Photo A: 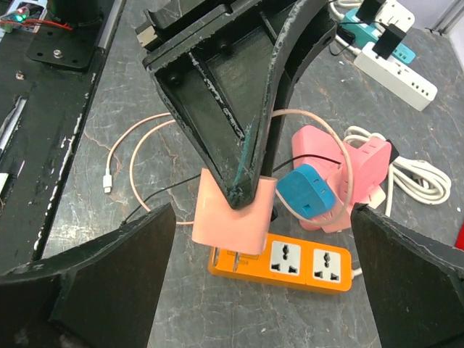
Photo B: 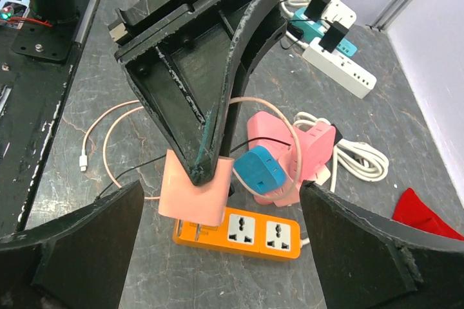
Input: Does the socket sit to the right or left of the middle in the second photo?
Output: right
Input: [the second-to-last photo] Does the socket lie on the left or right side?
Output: right
